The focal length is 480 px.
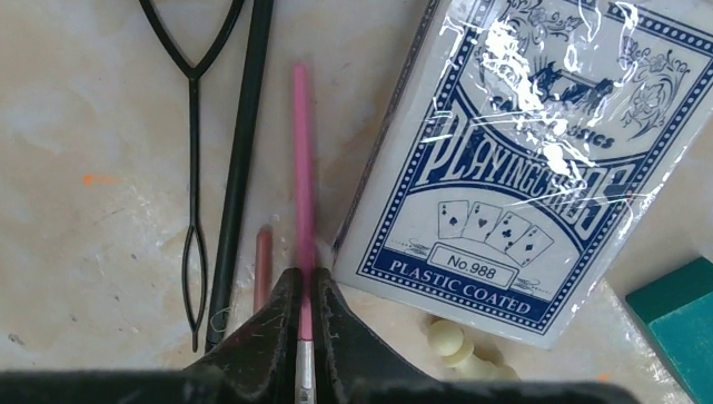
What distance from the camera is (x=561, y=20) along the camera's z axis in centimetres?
10.2

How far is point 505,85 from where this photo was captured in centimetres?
10.8

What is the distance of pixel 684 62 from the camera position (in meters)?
0.106

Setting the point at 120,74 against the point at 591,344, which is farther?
the point at 591,344

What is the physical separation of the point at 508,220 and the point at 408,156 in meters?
0.030

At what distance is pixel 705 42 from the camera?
10.4 centimetres

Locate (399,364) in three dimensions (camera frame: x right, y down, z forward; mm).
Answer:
(7, 27, 80)

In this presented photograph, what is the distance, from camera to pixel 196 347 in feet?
0.528

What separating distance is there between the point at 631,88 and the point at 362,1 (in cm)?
6.4

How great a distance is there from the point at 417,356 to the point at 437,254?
0.054 m

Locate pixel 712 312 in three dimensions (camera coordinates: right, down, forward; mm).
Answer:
(99, 31, 140)

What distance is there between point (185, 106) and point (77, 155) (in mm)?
36

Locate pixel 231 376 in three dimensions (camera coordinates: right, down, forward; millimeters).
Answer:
(-19, 26, 70)

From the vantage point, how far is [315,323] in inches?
4.03

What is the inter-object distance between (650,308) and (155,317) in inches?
6.05

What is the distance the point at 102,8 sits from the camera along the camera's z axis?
117 mm

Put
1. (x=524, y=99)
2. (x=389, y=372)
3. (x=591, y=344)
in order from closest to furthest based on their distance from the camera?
1. (x=389, y=372)
2. (x=524, y=99)
3. (x=591, y=344)

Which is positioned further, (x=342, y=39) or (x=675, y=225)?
(x=675, y=225)

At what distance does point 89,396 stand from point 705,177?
157 millimetres

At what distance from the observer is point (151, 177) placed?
5.34 inches

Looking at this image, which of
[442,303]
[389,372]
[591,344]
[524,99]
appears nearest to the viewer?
[389,372]

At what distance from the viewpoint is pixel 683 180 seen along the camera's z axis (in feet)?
0.453

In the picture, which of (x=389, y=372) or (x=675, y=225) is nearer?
(x=389, y=372)
